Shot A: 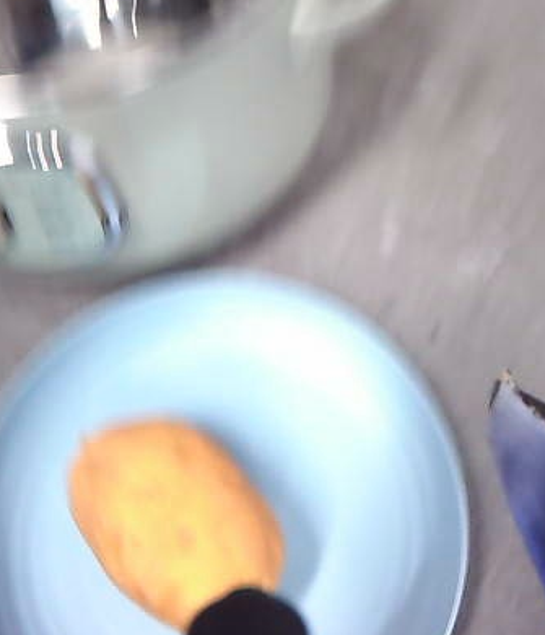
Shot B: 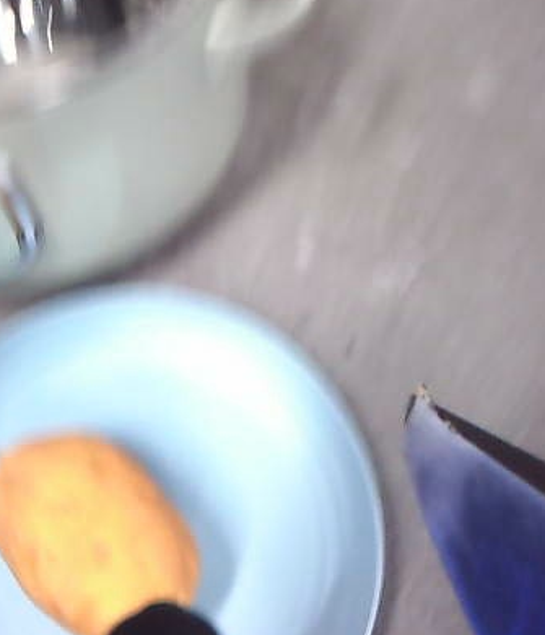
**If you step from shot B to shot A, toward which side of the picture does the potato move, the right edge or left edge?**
Right edge

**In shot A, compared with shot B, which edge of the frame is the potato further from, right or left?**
Left

